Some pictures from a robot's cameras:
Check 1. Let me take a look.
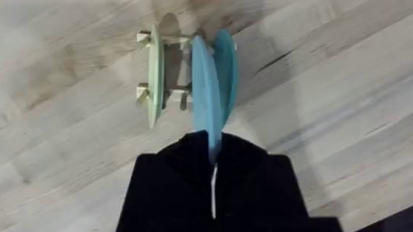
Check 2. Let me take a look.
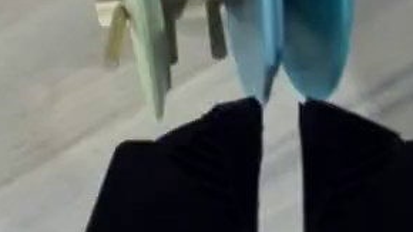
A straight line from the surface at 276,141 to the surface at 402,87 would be 9.8 cm long.
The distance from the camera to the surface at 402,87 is 35.3 cm.
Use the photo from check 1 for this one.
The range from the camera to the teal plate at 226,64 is 27.0 cm.
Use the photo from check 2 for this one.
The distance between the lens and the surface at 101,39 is 32.0 cm.
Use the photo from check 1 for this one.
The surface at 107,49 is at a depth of 36.0 cm.
